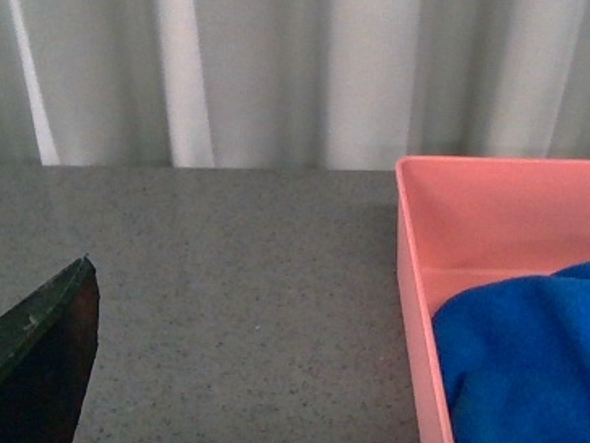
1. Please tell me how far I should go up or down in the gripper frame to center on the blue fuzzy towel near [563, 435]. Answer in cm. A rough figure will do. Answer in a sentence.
Looking through the wrist camera, the vertical separation between the gripper's forward line and the blue fuzzy towel is 24 cm down.
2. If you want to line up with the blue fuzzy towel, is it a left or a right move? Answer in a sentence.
From the hand's current position, the blue fuzzy towel is to the right.
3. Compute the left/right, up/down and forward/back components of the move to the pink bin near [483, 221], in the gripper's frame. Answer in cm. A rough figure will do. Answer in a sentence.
Using the gripper's own axes, the move from the fingertips to the pink bin near [483, 221] is 13 cm to the right, 24 cm down and 33 cm forward.
